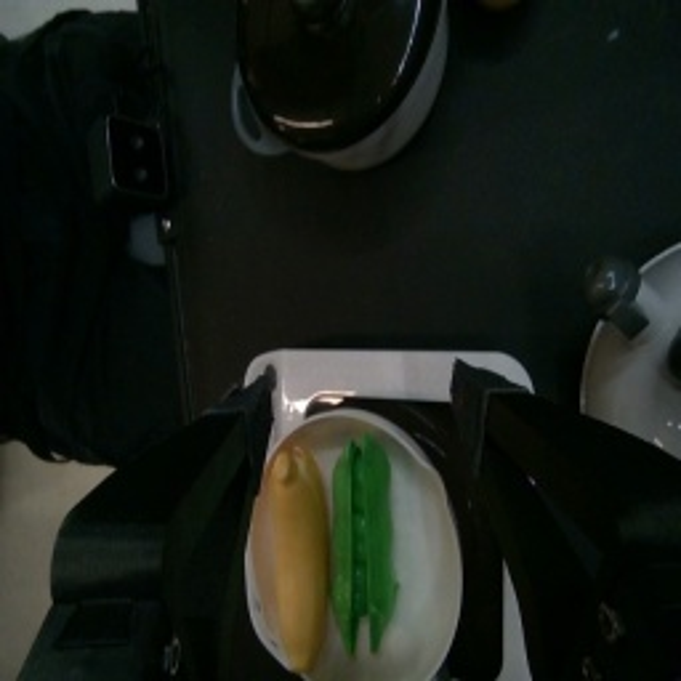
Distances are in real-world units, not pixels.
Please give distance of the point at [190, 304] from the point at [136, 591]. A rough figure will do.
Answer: 26 centimeters
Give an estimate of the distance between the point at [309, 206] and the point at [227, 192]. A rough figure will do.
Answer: 7 centimeters
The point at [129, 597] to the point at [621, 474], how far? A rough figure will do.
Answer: 9 centimeters
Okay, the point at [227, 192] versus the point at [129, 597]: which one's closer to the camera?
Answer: The point at [129, 597]
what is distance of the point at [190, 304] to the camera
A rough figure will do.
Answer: 31 centimeters
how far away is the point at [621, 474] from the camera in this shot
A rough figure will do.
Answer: 8 centimeters
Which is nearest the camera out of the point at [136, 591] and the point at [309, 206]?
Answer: The point at [136, 591]
